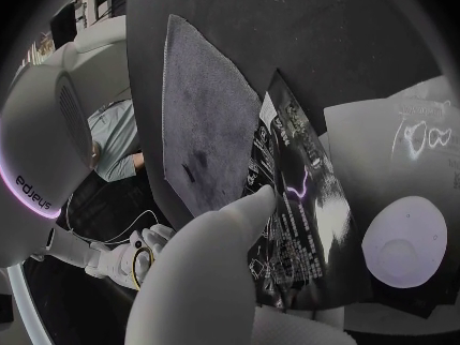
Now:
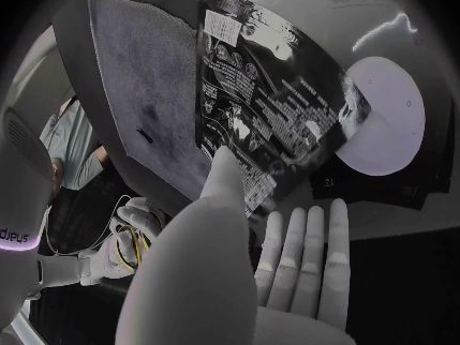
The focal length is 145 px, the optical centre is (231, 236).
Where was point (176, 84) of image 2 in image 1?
[234, 147]
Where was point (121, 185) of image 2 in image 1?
[148, 197]
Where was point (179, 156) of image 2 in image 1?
[216, 206]
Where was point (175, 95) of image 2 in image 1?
[230, 157]
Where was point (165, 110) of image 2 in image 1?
[216, 164]
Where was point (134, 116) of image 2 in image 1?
[184, 152]
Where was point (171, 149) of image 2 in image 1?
[210, 197]
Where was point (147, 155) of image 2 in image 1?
[185, 190]
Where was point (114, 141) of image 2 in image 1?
[155, 161]
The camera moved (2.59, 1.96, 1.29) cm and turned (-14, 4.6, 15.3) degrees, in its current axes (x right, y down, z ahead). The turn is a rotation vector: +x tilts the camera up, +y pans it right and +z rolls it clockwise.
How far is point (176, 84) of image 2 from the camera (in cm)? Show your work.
In image 1: (234, 147)
Lens distortion: too large to triangulate
Estimated depth ≈ 11.8 cm
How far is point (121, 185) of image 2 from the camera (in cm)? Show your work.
In image 1: (148, 197)
Lens distortion: too large to triangulate
Estimated depth ≈ 111.1 cm
